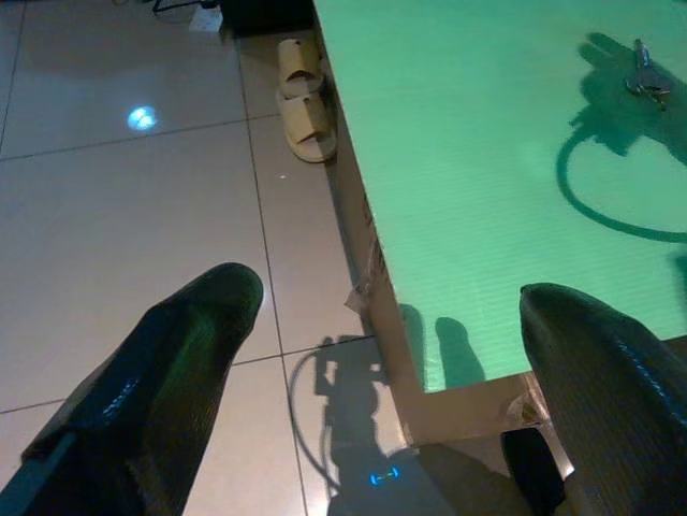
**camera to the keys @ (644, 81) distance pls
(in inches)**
Roughly 10.9 in.

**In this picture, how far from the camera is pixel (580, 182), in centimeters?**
Roughly 23.7 cm.

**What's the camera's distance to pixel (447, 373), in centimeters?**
Roughly 18.5 cm.

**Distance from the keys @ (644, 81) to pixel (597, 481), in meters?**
Roughly 0.294 m.

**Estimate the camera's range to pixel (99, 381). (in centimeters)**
Roughly 6.1 cm.

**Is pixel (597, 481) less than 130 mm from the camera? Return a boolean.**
True

